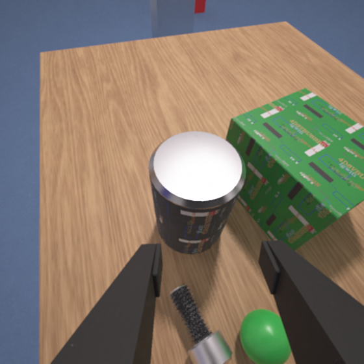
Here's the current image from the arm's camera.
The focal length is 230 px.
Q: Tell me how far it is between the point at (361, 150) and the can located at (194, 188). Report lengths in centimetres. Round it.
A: ~16 cm
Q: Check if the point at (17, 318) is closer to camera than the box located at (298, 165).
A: No
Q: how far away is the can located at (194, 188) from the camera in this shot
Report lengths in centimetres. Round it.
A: ~16 cm
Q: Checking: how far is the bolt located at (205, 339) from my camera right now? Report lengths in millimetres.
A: ~179 mm
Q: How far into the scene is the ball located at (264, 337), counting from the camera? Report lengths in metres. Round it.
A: ~0.17 m
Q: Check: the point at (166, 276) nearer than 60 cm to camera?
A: Yes
